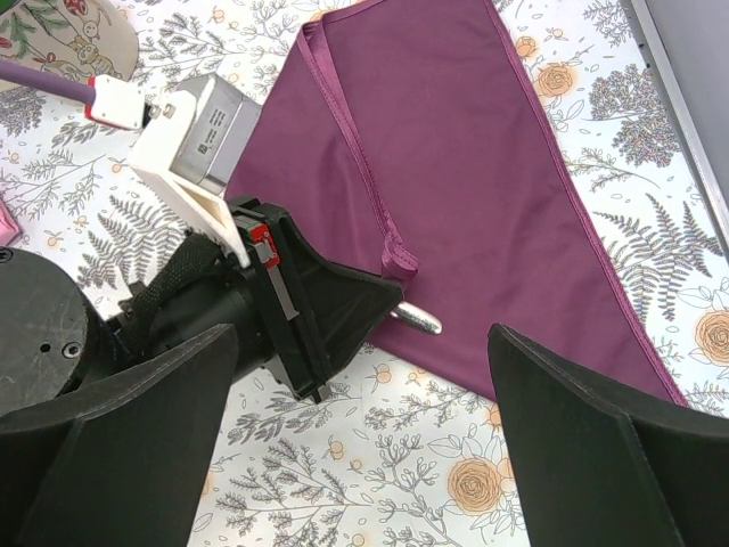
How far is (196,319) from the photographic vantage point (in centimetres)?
19.6

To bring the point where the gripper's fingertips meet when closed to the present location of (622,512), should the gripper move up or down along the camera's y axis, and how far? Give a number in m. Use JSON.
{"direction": "down", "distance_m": 0.019}

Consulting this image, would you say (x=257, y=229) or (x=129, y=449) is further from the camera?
(x=257, y=229)

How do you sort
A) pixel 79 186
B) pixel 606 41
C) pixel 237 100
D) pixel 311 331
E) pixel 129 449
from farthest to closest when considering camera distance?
1. pixel 79 186
2. pixel 606 41
3. pixel 311 331
4. pixel 237 100
5. pixel 129 449

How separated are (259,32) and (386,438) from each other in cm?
37.4

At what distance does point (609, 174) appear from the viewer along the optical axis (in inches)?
13.96

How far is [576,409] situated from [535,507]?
0.037m

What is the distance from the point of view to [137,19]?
1.400ft

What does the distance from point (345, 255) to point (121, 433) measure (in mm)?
291

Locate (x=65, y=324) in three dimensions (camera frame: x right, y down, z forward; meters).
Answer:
(-0.081, 0.012, 0.120)

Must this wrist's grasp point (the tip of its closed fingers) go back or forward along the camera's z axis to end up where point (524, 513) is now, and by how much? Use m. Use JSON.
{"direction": "back", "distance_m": 0.033}

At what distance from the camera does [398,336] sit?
347mm

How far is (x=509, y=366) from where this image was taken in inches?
5.00

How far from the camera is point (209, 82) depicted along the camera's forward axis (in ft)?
0.552

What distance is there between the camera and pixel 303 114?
38.9 cm

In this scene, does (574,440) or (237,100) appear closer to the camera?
(574,440)

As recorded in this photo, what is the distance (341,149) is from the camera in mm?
381

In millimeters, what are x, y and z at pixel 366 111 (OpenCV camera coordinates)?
(1, -144, 383)

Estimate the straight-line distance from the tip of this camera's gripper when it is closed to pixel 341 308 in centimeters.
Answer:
10.7

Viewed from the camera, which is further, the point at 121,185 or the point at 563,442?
the point at 121,185

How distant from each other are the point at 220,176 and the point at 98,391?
0.362 feet

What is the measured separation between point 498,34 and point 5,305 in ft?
1.302

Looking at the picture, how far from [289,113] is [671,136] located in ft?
1.032

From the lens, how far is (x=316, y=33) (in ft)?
1.312

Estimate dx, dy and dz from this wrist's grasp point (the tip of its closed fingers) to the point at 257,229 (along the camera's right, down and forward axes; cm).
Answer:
(-4.4, -4.0, 4.2)

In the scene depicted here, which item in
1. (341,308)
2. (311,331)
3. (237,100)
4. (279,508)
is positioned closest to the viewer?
(237,100)

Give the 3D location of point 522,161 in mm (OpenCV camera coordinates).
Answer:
(127, -95, 361)
